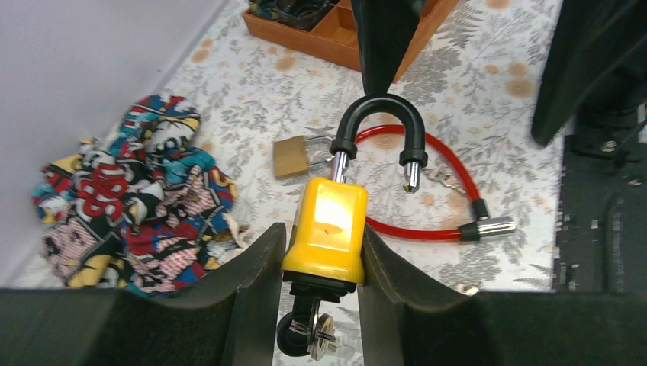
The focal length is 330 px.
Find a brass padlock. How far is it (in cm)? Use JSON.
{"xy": [293, 164], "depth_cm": 48.8}
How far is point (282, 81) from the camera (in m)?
0.602
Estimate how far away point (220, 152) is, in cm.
54.5
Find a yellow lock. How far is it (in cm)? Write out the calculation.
Position in the image: (324, 249)
Opposite edges: (322, 276), (338, 182)
Apparent size = sqrt((338 - 322)^2 + (276 - 182)^2) = 95 px
Actual size: about 3.3 cm
Depth = focal length * actual size / apparent size = 330 * 3.3 / 95 = 11.5 cm
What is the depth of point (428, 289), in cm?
7.5
